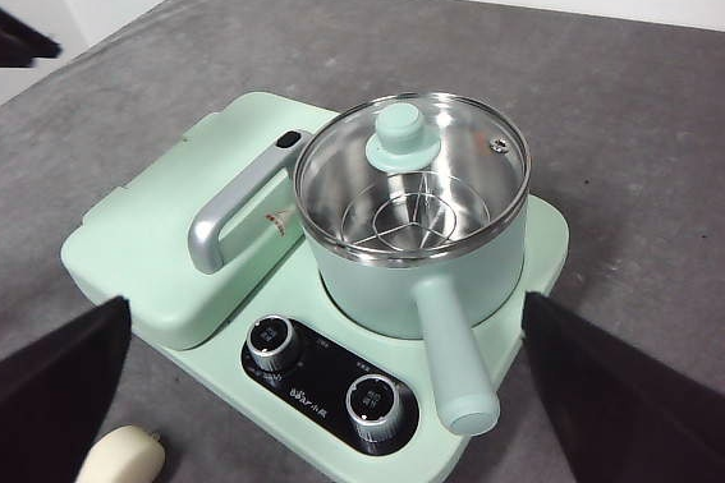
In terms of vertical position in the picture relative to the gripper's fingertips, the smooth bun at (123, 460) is further down.
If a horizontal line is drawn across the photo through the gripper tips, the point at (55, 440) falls below it.
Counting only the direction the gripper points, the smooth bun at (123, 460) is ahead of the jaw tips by 18.8 centimeters.
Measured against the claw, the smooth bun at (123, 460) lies left.
